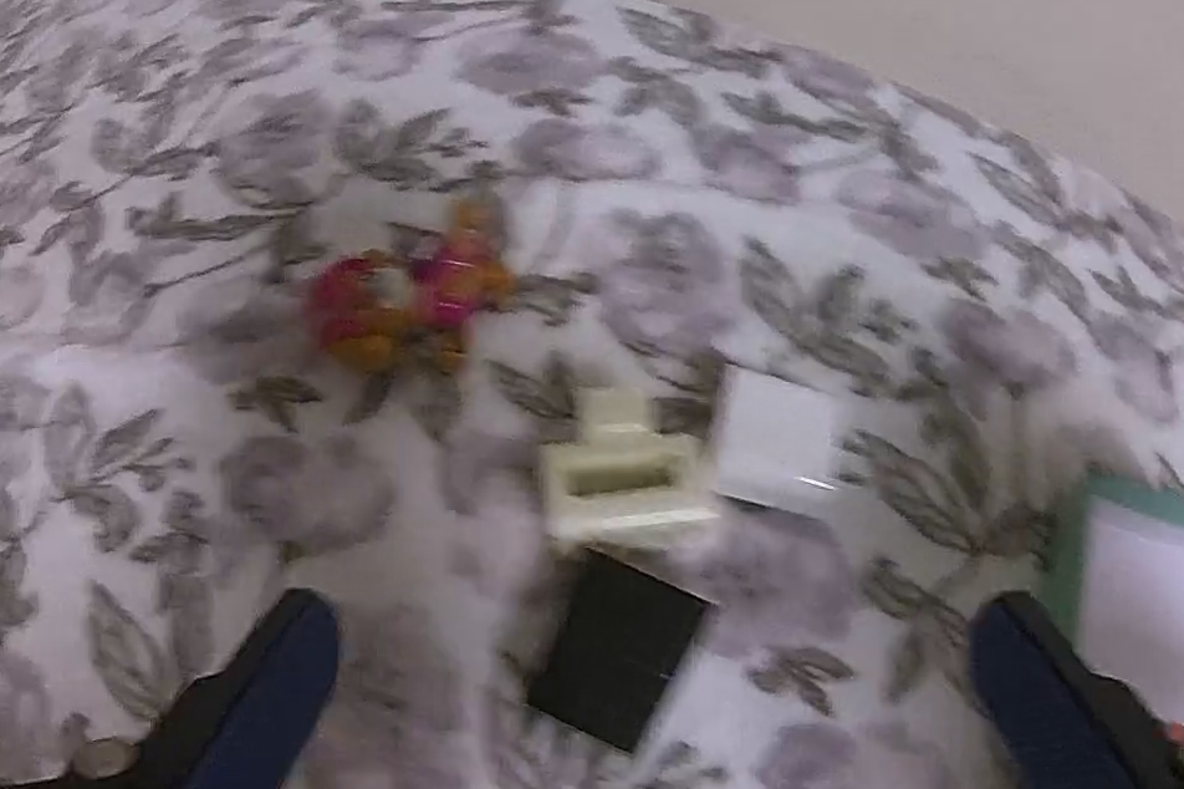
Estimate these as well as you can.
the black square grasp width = 3 cm
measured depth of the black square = 21 cm
